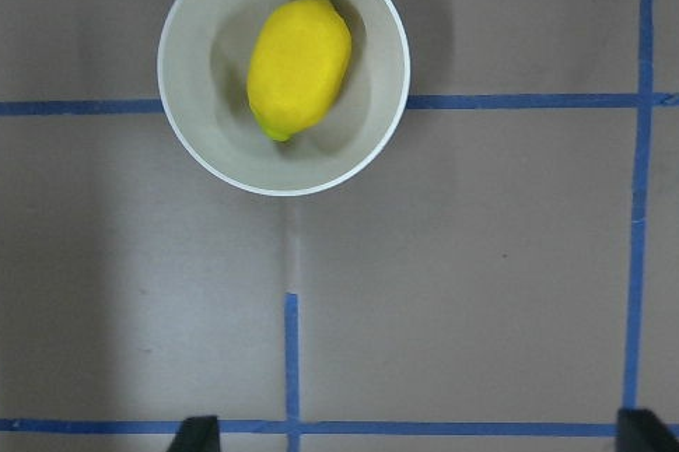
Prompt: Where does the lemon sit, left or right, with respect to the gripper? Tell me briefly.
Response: Hmm, left.

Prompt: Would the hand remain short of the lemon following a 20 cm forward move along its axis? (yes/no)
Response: yes

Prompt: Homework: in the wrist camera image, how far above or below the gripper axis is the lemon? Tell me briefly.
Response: Target offset 11.8 cm up.

